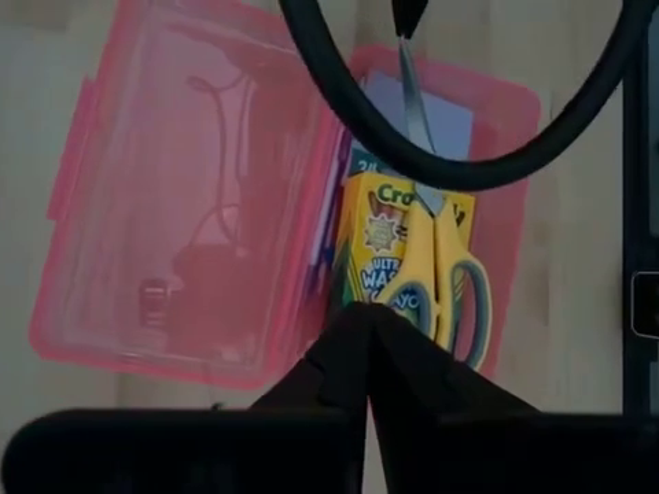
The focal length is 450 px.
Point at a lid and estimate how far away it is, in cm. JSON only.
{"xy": [187, 198], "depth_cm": 27.4}
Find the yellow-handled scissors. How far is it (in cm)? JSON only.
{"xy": [437, 258], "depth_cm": 25.2}
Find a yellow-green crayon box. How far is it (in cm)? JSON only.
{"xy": [379, 194], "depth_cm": 24.8}
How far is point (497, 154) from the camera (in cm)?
30.5
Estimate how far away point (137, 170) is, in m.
0.271
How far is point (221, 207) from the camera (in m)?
0.277
